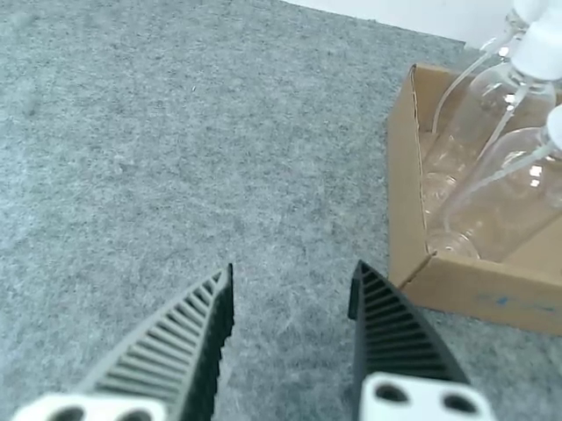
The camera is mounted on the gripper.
Input: Looking at this photo, what's the depth of the spot at pixel (450, 248)?
Output: Approximately 21.2cm.
Input: Give me the range from the camera to the spot at pixel (1, 266).
Output: Approximately 19.8cm.
Input: What's the range from the camera to the spot at pixel (392, 347)?
Output: Approximately 9.1cm.
Input: Looking at this photo, what's the depth of the spot at pixel (62, 157)?
Output: Approximately 23.5cm.
Input: Figure out whether the spot at pixel (12, 334) or the spot at pixel (237, 174) is nearer the camera.
Output: The spot at pixel (12, 334).
Input: Work out how far the spot at pixel (319, 213) is from the camera's viewpoint.
Output: Approximately 22.3cm.
